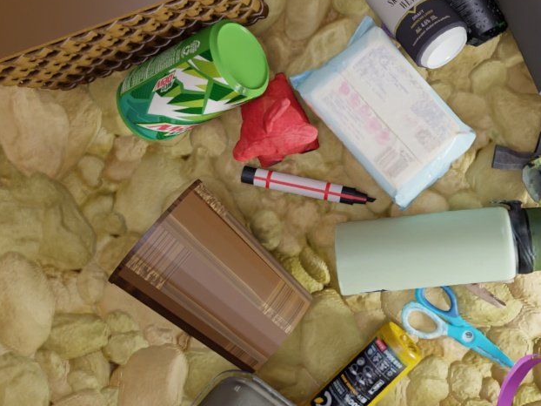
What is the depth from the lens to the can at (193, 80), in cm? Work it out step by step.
Edge pixels: (121, 118), (262, 47)
Physical size parallel to the image plane ≈ 16.1 cm
Apparent size = √((262 - 121)² + (118 - 47)²) = 158 px
Focal length ≈ 800 px
Distance from the camera = focal length × physical size / apparent size = 800 × 16.1 / 158 = 81.5 cm
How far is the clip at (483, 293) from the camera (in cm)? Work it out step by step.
Edge pixels: (471, 283), (500, 308)
Physical size parallel to the image plane ≈ 4.1 cm
Apparent size = √((500 - 471)² + (308 - 283)²) = 38 px
Distance from the camera = focal length × physical size / apparent size = 800 × 4.1 / 38 = 86.3 cm
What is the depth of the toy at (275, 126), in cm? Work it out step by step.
Edge pixels: (232, 156), (306, 113)
Physical size parallel to the image plane ≈ 8.6 cm
Apparent size = √((306 - 232)² + (156 - 113)²) = 86 px
Distance from the camera = focal length × physical size / apparent size = 800 × 8.6 / 86 = 80.0 cm
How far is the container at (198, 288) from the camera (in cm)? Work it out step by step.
Edge pixels: (150, 227), (283, 342)
Physical size parallel to the image plane ≈ 17.9 cm
Apparent size = √((283 - 150)² + (342 - 227)²) = 176 px
Distance from the camera = focal length × physical size / apparent size = 800 × 17.9 / 176 = 81.4 cm
